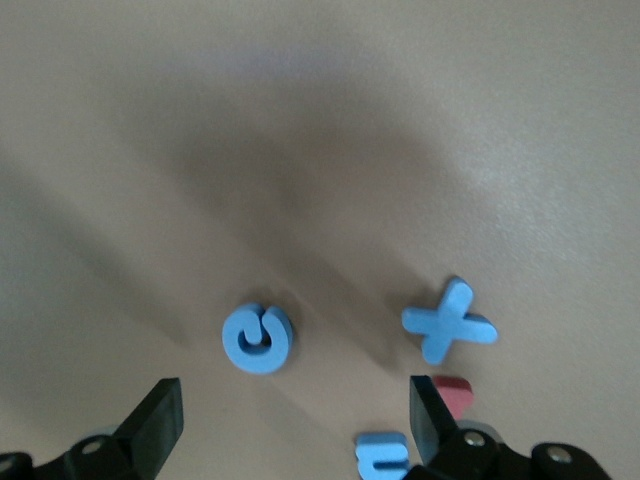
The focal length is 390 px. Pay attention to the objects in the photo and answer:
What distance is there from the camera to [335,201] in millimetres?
161

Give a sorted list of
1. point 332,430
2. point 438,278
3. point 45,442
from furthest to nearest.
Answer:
point 45,442 > point 332,430 > point 438,278

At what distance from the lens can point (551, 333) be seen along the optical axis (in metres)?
0.16

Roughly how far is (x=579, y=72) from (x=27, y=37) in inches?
8.73

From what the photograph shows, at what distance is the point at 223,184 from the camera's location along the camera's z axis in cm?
16.8

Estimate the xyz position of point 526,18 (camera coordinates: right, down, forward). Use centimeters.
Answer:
(7.1, -7.8, 13.4)

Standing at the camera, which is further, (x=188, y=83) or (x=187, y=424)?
(x=187, y=424)

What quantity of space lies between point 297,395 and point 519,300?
0.11m

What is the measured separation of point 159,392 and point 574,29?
0.19 metres

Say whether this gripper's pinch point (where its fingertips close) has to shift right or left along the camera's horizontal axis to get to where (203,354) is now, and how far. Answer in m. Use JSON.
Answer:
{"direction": "left", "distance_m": 0.048}

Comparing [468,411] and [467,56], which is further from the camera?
[468,411]

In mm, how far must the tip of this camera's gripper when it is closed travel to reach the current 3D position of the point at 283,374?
23

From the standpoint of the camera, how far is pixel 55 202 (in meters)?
0.18

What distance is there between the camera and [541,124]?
14.1 cm

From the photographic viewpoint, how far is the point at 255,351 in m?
0.18

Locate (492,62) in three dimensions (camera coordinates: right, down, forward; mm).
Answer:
(62, -65, 139)

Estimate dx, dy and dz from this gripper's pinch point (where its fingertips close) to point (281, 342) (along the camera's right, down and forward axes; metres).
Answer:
(-0.007, -0.015, 0.009)

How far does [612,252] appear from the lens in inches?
5.81

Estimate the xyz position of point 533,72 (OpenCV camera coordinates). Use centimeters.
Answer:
(7.6, -6.1, 13.7)

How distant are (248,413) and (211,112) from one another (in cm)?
14.4

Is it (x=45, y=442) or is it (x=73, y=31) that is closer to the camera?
(x=73, y=31)

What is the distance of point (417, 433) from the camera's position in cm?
13.6

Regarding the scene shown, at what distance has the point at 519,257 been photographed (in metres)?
0.15

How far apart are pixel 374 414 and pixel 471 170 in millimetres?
118

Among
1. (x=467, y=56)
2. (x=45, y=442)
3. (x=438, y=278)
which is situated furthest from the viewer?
(x=45, y=442)

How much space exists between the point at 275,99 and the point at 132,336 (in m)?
0.14

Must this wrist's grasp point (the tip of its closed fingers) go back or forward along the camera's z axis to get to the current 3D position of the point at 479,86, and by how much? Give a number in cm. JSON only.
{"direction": "back", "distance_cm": 2.2}
